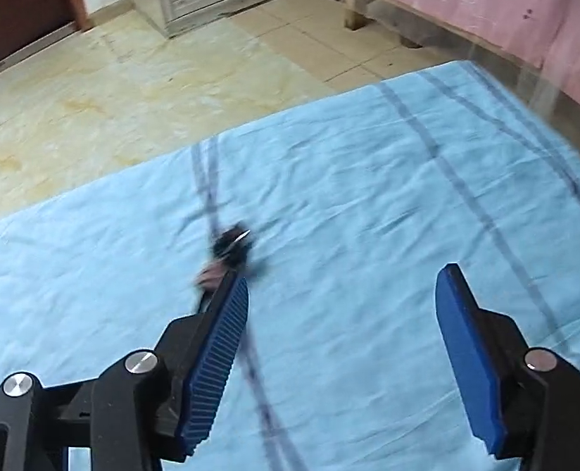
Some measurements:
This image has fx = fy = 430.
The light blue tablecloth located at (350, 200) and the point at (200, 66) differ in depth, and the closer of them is the light blue tablecloth located at (350, 200).
